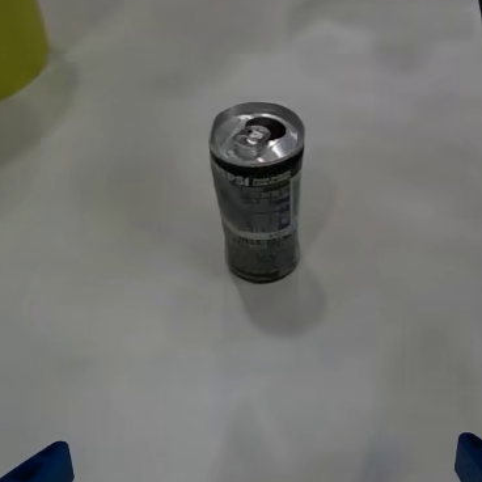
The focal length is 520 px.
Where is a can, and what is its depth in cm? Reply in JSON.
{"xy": [254, 161], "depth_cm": 26.3}
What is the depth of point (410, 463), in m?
0.275
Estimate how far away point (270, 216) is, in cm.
29.2
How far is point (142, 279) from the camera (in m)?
0.351
